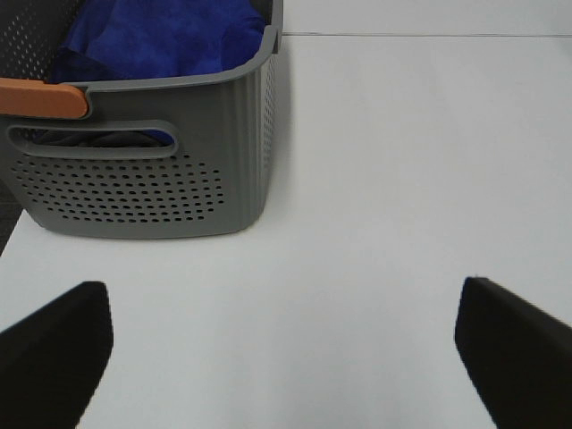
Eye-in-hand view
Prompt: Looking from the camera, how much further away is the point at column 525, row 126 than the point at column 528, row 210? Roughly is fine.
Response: ~89mm.

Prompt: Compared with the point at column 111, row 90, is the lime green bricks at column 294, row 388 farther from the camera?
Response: I can't see the lime green bricks here.

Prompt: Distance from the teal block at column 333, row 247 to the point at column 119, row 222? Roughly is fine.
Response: I don't see the teal block anywhere in the frame.

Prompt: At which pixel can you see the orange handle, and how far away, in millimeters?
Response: column 40, row 97, 282mm

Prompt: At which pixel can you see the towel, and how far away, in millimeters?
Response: column 162, row 37, 492mm

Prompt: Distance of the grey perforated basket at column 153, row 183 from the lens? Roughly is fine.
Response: ~360mm.

